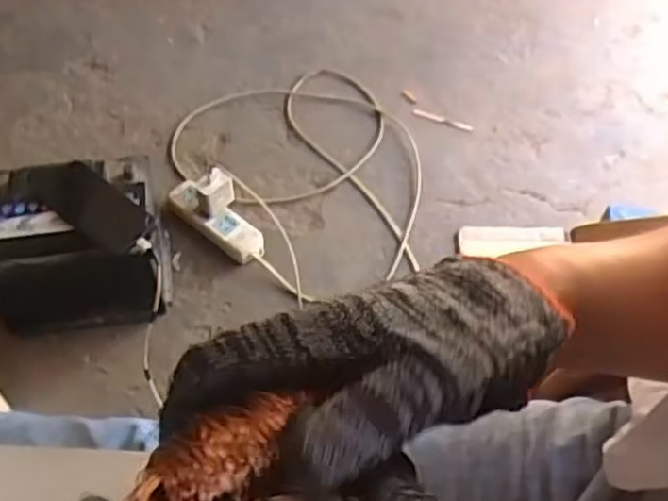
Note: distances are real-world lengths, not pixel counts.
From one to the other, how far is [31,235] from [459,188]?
647 millimetres

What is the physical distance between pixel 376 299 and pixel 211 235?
0.868 meters

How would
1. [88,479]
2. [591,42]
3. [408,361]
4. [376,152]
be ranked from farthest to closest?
[591,42] > [376,152] > [88,479] > [408,361]

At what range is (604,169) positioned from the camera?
1.182 metres

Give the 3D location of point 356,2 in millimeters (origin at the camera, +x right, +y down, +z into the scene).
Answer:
(44, -488, 1398)

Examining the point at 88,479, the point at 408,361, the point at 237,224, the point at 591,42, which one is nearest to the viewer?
the point at 408,361

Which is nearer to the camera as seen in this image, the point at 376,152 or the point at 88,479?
the point at 88,479

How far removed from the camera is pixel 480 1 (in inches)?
55.59

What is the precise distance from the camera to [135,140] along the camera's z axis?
3.969 feet

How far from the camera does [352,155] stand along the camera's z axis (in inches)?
46.21

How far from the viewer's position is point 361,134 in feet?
3.947

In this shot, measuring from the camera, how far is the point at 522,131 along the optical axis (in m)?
1.229

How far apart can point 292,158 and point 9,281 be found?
48.7 cm

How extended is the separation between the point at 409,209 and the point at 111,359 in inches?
19.67

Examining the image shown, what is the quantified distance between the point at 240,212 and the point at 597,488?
779 mm

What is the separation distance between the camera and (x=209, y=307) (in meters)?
1.021

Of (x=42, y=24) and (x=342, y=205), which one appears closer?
(x=342, y=205)

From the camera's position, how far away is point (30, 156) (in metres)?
1.188

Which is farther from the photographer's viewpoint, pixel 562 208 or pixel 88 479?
pixel 562 208

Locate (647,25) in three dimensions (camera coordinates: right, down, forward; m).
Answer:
(0.608, -0.435, 1.367)

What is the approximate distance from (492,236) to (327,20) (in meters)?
0.550

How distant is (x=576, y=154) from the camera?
1203 mm

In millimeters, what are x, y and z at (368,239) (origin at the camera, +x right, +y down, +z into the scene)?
(54, -17, 1093)
